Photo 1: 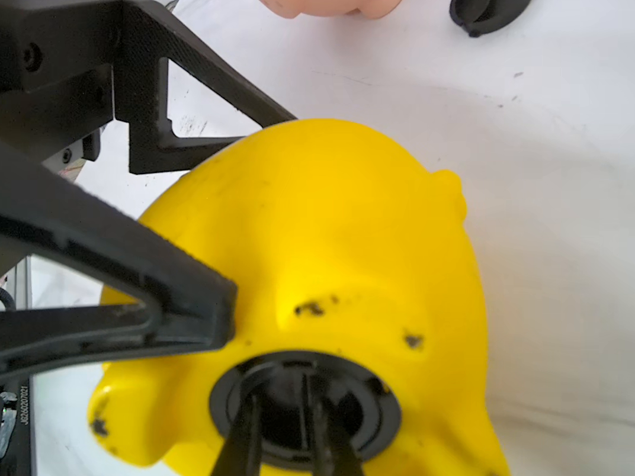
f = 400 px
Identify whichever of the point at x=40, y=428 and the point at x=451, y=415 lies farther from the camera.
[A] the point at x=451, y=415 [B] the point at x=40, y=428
[B] the point at x=40, y=428

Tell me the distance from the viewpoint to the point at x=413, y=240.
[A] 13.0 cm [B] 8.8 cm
[B] 8.8 cm

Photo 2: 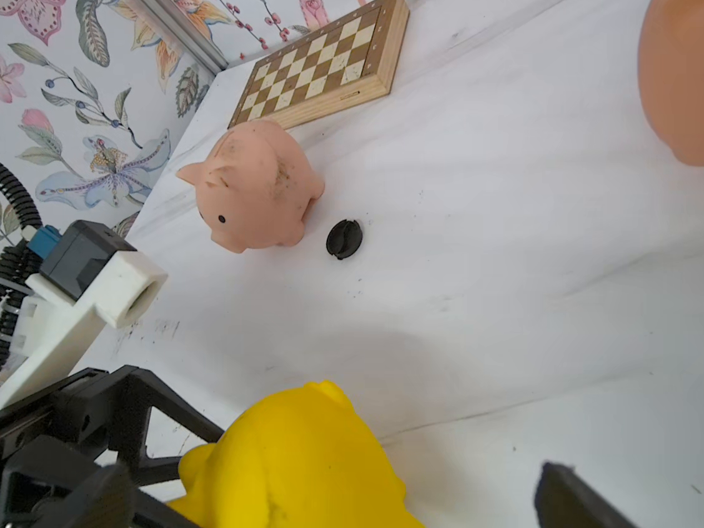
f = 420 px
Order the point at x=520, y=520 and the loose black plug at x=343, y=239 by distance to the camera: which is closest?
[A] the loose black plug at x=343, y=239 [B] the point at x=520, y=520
[B] the point at x=520, y=520

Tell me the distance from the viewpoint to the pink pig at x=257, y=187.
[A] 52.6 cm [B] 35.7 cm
[B] 35.7 cm

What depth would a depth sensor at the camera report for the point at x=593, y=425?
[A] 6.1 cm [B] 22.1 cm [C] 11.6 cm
[B] 22.1 cm

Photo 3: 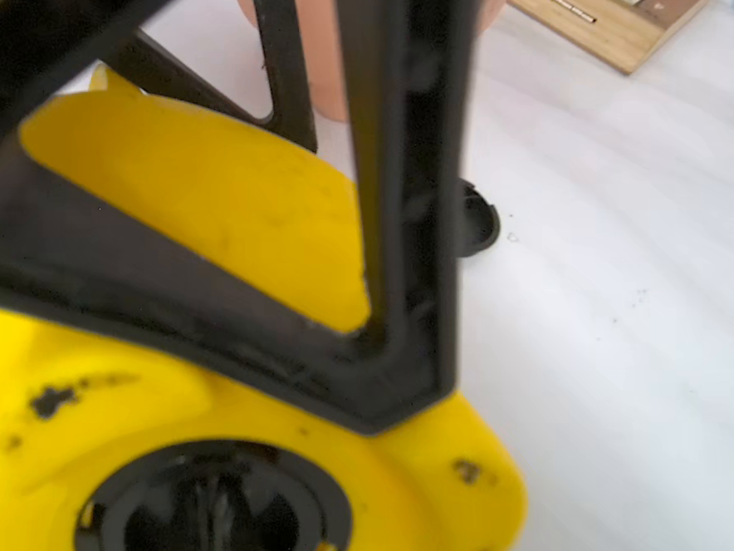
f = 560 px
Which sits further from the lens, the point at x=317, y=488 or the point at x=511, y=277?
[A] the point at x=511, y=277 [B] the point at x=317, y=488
[A] the point at x=511, y=277

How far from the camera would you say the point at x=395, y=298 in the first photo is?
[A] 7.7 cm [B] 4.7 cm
[A] 7.7 cm

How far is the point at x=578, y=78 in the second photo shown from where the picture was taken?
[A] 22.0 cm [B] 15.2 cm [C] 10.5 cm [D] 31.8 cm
[D] 31.8 cm

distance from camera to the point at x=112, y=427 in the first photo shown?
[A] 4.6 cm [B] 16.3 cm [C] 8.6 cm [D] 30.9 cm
[C] 8.6 cm

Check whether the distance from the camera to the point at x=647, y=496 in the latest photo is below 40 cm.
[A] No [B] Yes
[B] Yes

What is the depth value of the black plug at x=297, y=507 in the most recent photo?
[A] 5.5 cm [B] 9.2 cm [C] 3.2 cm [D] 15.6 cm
[B] 9.2 cm

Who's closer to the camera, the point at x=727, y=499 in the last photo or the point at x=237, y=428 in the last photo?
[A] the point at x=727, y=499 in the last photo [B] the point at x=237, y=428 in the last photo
[B] the point at x=237, y=428 in the last photo

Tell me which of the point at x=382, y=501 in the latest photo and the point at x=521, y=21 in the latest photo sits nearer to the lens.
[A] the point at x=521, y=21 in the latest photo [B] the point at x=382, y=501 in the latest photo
[B] the point at x=382, y=501 in the latest photo

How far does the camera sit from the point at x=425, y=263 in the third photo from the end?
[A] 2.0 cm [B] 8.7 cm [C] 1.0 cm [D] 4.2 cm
[B] 8.7 cm

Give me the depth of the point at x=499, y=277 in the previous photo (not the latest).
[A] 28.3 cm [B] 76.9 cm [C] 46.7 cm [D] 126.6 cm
[A] 28.3 cm

